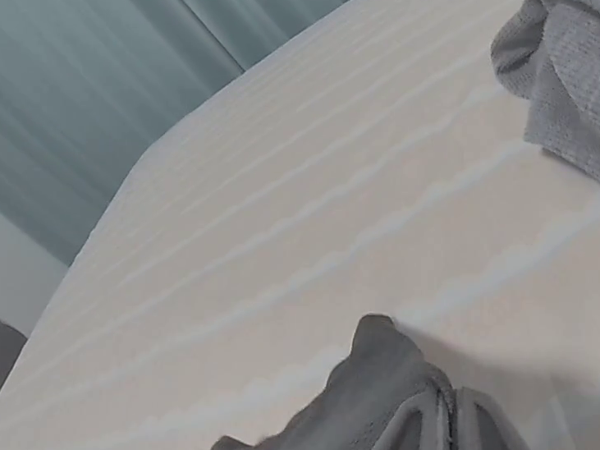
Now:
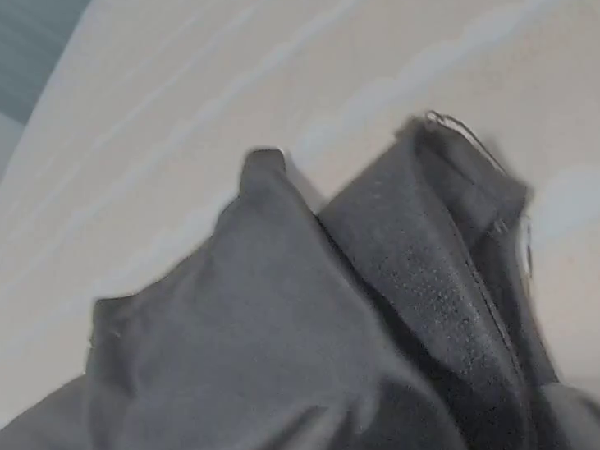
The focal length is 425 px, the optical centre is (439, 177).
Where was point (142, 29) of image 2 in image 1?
[204, 262]
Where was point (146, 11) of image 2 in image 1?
[207, 233]
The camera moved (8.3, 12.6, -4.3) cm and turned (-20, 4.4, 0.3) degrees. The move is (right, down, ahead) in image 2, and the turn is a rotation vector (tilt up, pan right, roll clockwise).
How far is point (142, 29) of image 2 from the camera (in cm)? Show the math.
Same point in image 1: (204, 262)
Lens distortion: too large to triangulate
Depth ~ 42.2 cm
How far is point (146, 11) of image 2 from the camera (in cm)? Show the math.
Same point in image 1: (207, 233)
Lens distortion: too large to triangulate
Depth ~ 45.8 cm
